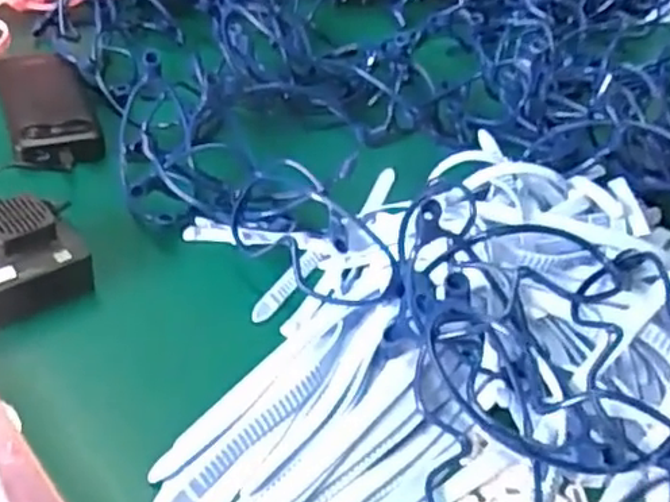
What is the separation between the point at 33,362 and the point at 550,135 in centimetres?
45.5

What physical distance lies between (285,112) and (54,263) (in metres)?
0.296

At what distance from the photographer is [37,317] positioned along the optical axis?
49.6cm

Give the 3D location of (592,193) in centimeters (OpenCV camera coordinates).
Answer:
(18.4, -4.3, 60.6)

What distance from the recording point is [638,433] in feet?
1.549

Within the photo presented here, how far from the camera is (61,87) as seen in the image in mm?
708

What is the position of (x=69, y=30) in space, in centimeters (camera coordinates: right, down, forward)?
(-27.2, -22.6, 76.7)

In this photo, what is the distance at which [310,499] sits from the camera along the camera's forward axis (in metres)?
0.421

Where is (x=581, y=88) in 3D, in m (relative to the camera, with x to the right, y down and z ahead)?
(0.226, -0.154, 0.770)

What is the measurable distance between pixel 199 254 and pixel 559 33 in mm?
431

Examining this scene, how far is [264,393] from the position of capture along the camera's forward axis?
459mm

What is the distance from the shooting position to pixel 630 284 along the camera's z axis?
52.1 centimetres

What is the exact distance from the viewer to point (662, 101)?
28.16 inches

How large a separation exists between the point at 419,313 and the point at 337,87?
0.326 metres

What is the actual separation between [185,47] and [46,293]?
38.7 centimetres

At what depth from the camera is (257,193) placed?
590 mm

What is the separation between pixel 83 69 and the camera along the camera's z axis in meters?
0.689

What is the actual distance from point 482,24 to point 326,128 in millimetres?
245
